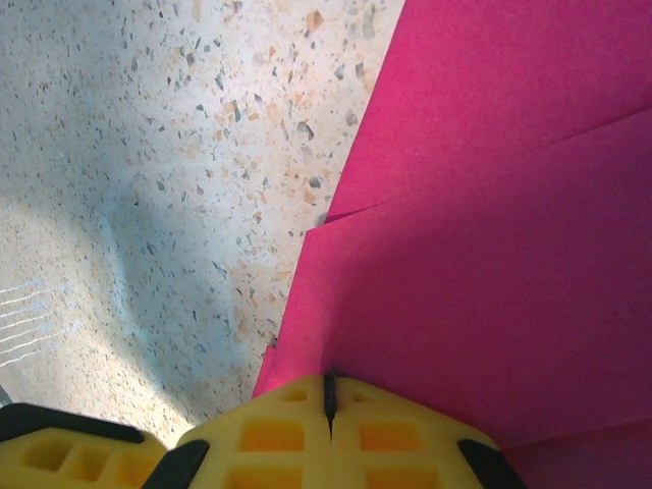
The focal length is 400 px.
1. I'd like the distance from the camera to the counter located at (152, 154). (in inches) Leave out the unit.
4.8
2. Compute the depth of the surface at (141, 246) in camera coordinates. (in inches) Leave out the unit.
5.6
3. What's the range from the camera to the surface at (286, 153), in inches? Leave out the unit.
3.3
